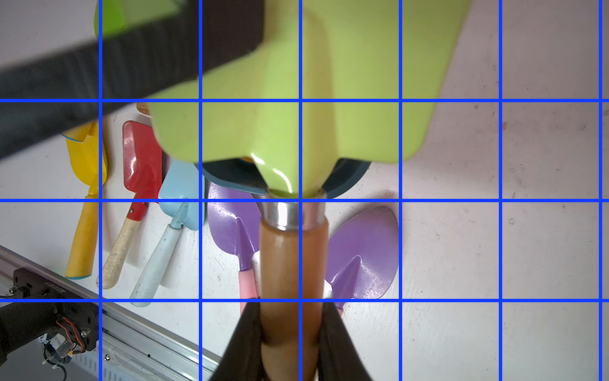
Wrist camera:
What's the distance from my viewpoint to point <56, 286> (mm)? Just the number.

353

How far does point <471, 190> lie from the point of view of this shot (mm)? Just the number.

194

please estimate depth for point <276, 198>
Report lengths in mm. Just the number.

69

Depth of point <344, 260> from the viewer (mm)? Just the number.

226

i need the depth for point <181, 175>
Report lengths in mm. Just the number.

266

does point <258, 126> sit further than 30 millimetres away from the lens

yes

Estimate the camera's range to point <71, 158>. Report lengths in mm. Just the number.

302

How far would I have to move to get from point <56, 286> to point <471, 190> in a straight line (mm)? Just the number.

599

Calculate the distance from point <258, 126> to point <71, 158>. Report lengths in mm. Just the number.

391

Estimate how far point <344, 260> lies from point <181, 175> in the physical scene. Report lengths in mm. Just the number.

216

